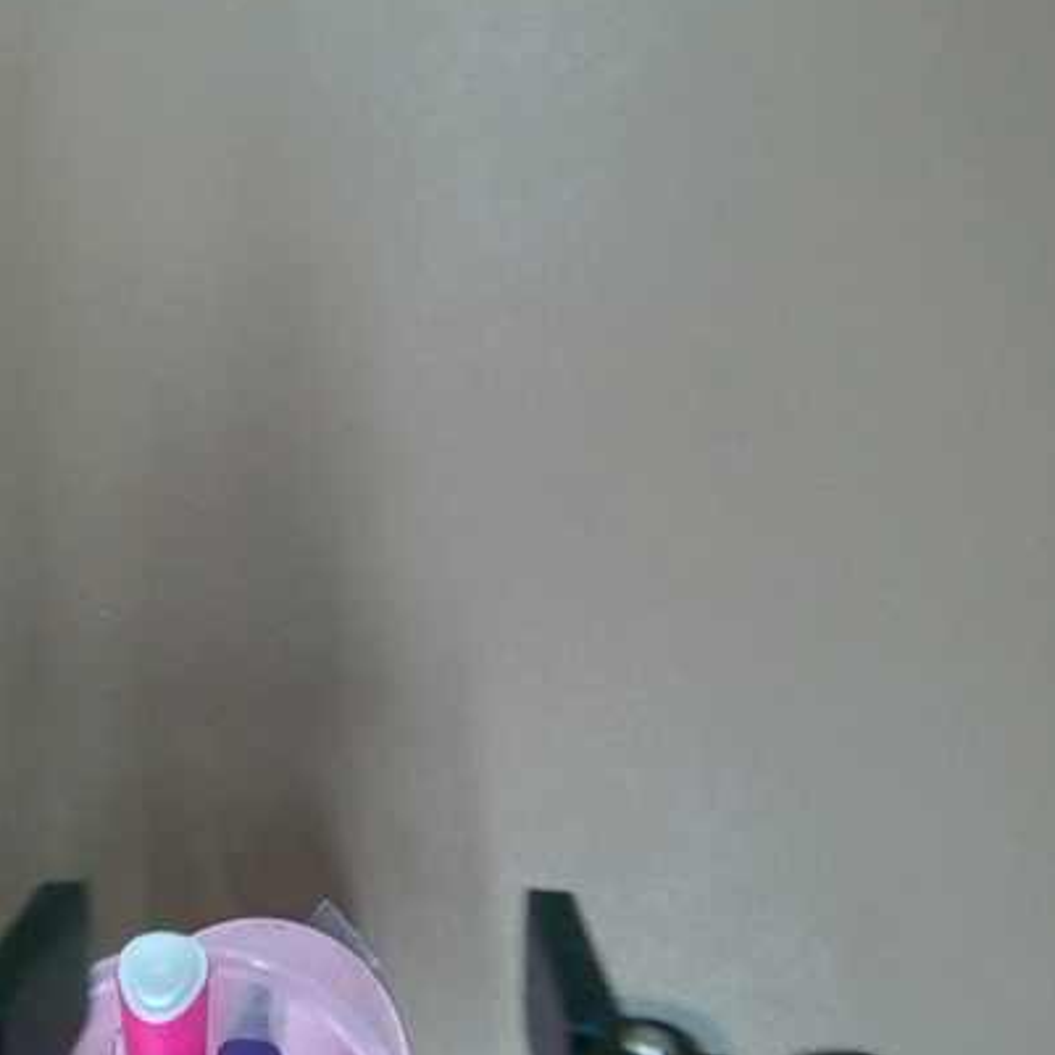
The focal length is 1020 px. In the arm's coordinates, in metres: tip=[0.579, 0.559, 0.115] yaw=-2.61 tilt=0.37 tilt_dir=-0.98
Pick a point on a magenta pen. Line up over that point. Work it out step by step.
Magenta pen: pixel (159, 966)
Spot straight below the gripper: (348, 886)
Gap right in the picture ≈ -0.027 m
Gap up in the picture ≈ -0.006 m
Picture right, in the arm's axes = (cos(yaw), sin(yaw)) = (cos(-2.61), sin(-2.61)) = (-0.862, -0.507)
Picture up, in the arm's axes = (-sin(yaw), cos(yaw)) = (0.507, -0.862)
Move = gap right × picture right + gap up × picture up = -0.027 × (-0.862, -0.507) + (-0.006) × (0.507, -0.862) = (0.020, 0.019) m
Target = tip + move = (0.579, 0.559) + (0.020, 0.019) = (0.599, 0.578) m
Distance to move = √(0.020² + 0.019²) = 0.028 m
Lined up already (within 0.02 m)? 0.028 ≥ 0.02, so no
